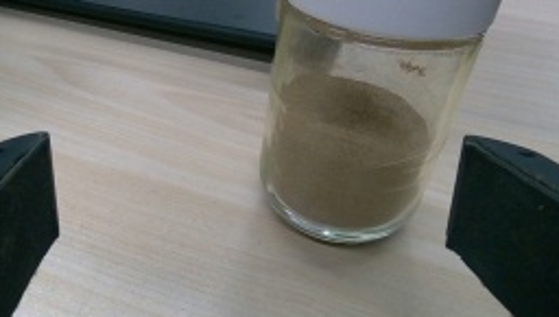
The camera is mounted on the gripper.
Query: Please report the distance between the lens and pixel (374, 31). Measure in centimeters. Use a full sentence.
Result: The camera sees pixel (374, 31) at a depth of 12.2 centimeters.
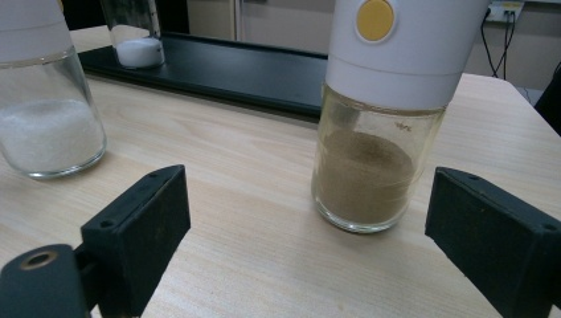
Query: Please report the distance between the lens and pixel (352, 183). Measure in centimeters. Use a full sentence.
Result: The camera sees pixel (352, 183) at a depth of 14.7 centimeters.
